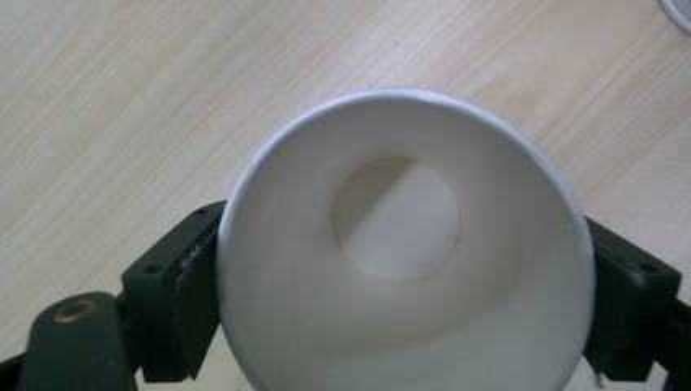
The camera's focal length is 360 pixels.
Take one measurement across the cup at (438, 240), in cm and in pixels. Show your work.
Actual size ≈ 7.2 cm
Endpoints: (219, 240), (589, 240)
Size in the image = 589 − 219 = 370 px
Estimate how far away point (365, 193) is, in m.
0.128
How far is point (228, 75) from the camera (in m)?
0.173
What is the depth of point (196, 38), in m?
0.175
